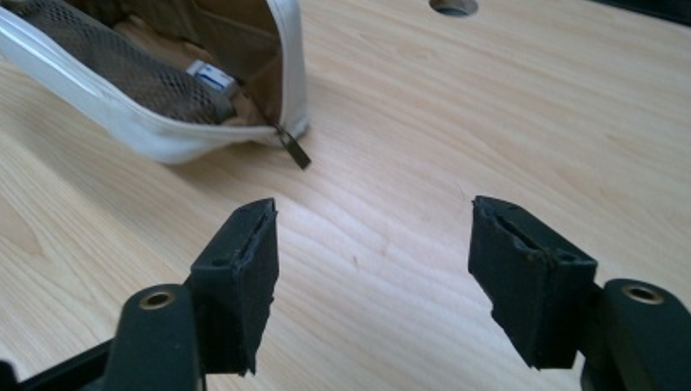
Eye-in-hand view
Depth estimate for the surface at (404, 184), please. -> Roughly 24.7cm
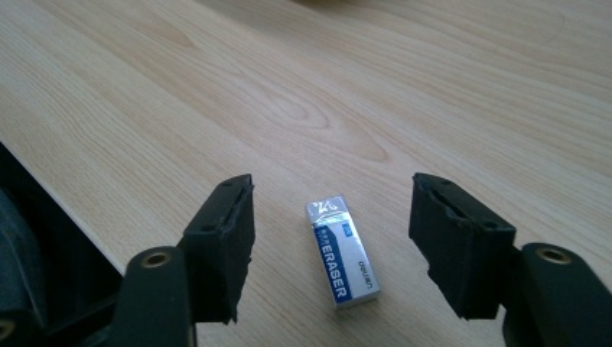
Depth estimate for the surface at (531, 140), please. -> Roughly 16.2cm
